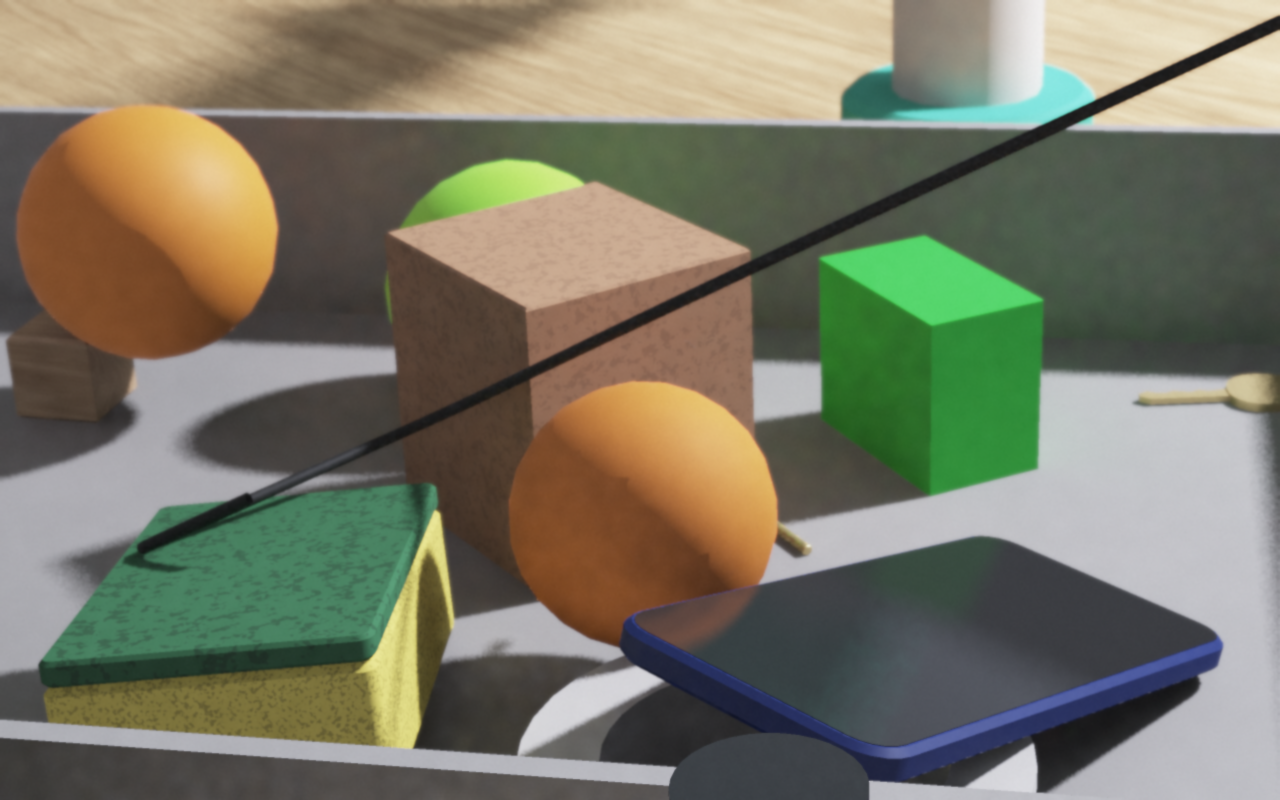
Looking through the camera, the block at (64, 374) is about seventy-five centimetres away.
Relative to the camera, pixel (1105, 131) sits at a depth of seventy-five centimetres.
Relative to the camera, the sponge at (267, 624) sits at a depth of fifty-one centimetres.
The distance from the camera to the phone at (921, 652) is fifty-two centimetres.
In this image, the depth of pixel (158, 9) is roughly one hundred twenty-seven centimetres.
